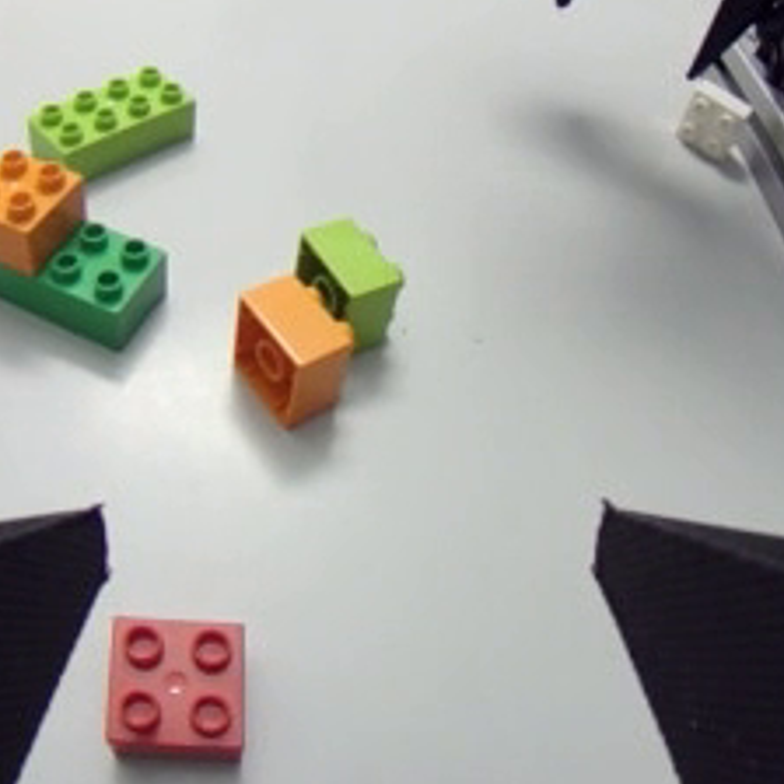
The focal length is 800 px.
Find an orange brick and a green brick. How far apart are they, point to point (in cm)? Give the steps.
Orange brick: at (19, 208), depth ≈ 22.5 cm
Green brick: at (96, 288), depth ≈ 23.5 cm
Offset in the image plane ≈ 3.3 cm
Depth offset = 23.5 - 22.5 = 1.0 cm
Straight-line distance = sqrt(offset in the image plane^2 + depth offset^2) = sqrt(3.3^2 + 1.0^2) = 3.4 cm
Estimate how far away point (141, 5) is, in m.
0.401
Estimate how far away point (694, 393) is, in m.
0.275
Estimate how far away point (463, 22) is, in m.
0.444
